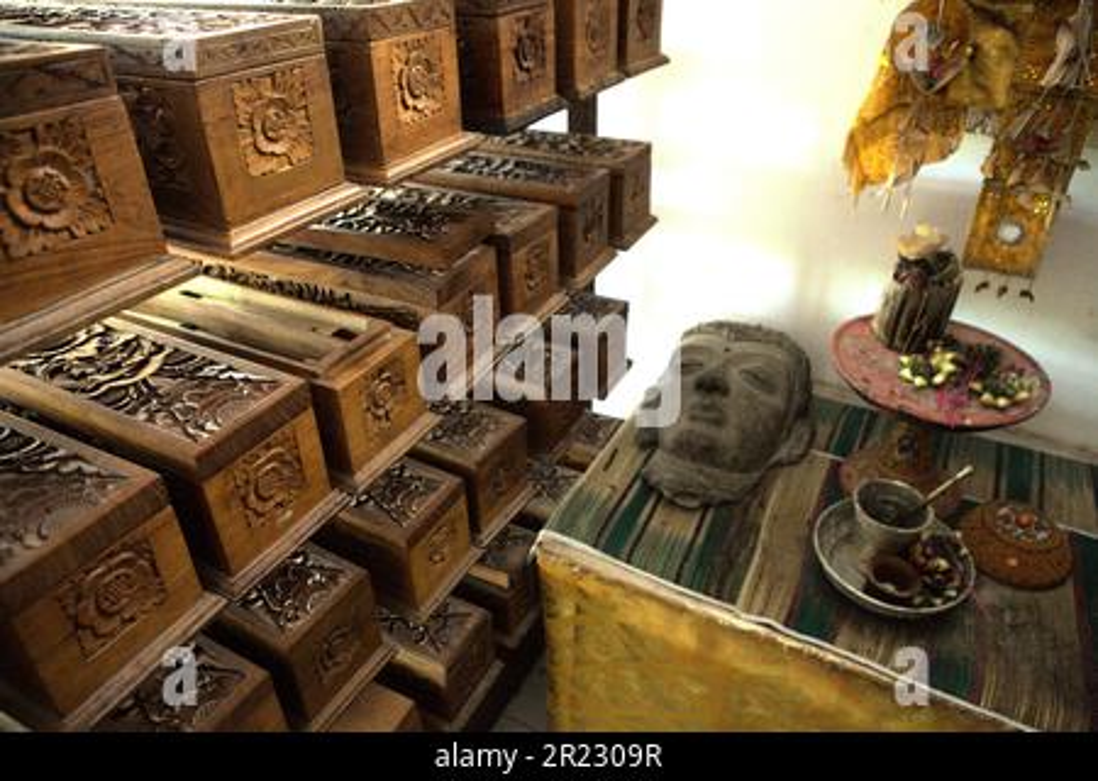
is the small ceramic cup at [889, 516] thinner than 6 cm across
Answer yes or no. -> no
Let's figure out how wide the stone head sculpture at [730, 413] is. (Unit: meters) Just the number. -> 0.242
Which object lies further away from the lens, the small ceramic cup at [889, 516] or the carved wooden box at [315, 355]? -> small ceramic cup
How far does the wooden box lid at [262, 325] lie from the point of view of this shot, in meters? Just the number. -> 1.102
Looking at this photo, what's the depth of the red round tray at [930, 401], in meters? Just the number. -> 1.235
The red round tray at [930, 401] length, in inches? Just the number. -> 11.5
